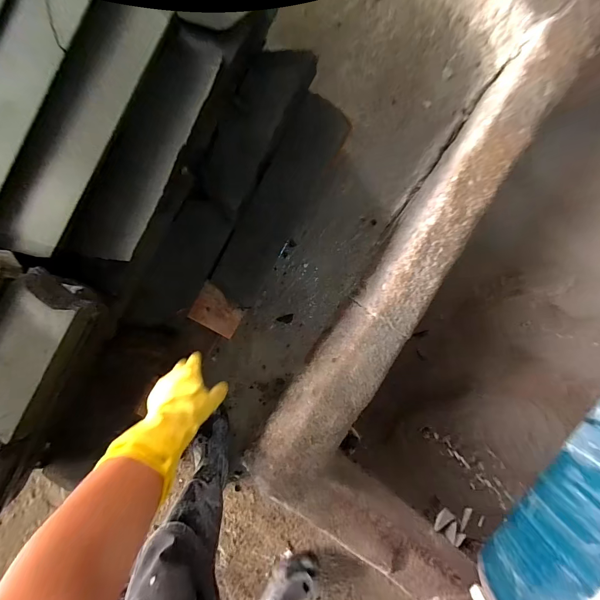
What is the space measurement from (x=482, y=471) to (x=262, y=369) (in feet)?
2.056

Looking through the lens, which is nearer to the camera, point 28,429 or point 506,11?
point 28,429

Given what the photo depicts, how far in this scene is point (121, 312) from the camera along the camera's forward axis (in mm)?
732

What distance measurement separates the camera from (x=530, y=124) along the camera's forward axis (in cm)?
70.6

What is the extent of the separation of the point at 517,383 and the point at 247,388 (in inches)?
27.80

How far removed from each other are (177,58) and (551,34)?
706 mm

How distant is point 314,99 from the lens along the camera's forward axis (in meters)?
0.706

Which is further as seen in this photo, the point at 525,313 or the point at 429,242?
the point at 525,313

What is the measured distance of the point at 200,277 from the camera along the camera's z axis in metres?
0.771

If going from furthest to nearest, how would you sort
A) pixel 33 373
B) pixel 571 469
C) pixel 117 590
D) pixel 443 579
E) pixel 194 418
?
pixel 443 579
pixel 33 373
pixel 194 418
pixel 571 469
pixel 117 590

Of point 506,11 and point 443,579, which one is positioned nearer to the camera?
point 506,11

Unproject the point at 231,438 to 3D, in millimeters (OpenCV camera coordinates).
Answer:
(-185, 374, 945)

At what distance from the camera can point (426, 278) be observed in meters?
0.764

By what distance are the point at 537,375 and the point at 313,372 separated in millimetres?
578

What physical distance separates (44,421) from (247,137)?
2.205 ft

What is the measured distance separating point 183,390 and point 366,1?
2.904 feet

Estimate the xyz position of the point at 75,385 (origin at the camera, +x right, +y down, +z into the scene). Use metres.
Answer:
(-0.446, 0.170, 0.695)

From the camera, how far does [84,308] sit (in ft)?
1.970

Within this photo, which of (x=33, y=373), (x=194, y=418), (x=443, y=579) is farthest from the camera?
(x=443, y=579)

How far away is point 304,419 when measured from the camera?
81.1 centimetres

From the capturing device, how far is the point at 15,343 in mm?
574

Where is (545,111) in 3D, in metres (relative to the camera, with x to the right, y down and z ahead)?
(0.496, -0.380, 0.704)

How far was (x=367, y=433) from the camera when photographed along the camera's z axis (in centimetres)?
92.9
